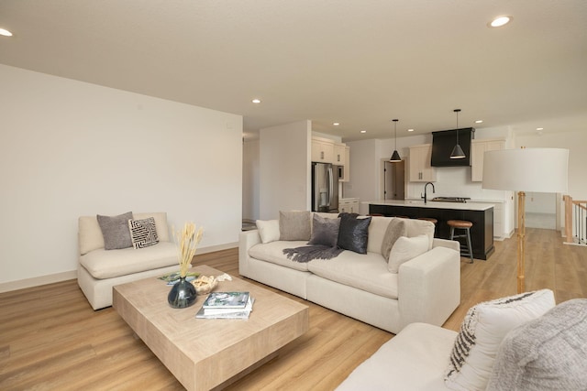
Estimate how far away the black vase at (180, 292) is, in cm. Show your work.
Endpoints: (182, 277), (182, 308)
Actual span ≈ 22.9 cm
Apparent span = 308 − 277 = 31 px
Focal length ≈ 280 px
Depth = focal length × actual span / apparent span = 280 × 22.9 / 31 = 206.8 cm
